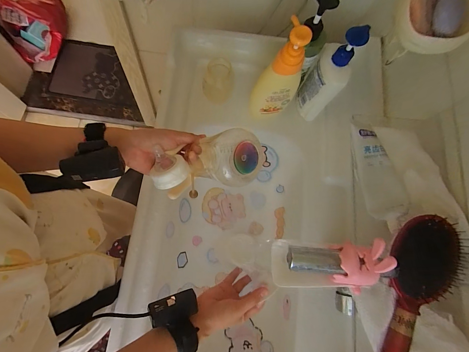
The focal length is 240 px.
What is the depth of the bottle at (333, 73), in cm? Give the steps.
Opposite edges: (365, 25), (305, 120)
Real size ≈ 22.3 cm
Size in pixels = √((365 − 305)² + (120 − 25)²) = 112 px
Distance from the camera = focal length × real size ÷ size in pixels = 240 × 22.3 ÷ 112 = 47.8 cm
